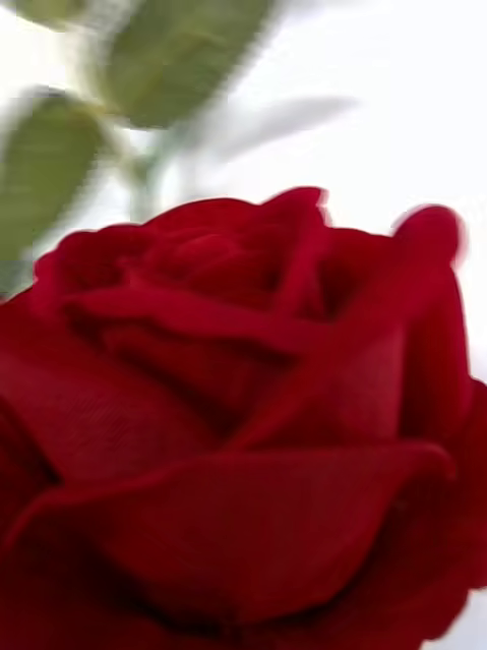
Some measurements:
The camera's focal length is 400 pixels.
From the lens, the surface at <356, 93> is about 130 millimeters away.
The distance between the lens and the surface at <316, 75> is 134 millimeters.
The depth gap between the surface at <278, 134> and the farther surface at <130, 137> is 25 millimeters.
The surface at <310, 23> lies at roughly 132 millimeters from the camera.
